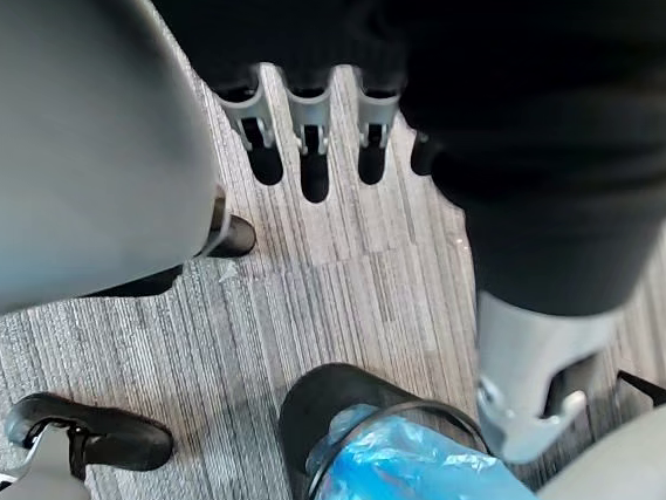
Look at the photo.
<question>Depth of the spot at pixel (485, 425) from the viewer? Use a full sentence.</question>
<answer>The depth of the spot at pixel (485, 425) is 0.09 metres.</answer>
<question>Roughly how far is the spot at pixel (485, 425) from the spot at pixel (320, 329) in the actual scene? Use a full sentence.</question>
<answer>The vector from the spot at pixel (485, 425) to the spot at pixel (320, 329) has a length of 0.48 metres.</answer>
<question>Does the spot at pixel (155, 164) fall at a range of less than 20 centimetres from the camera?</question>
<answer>Yes</answer>
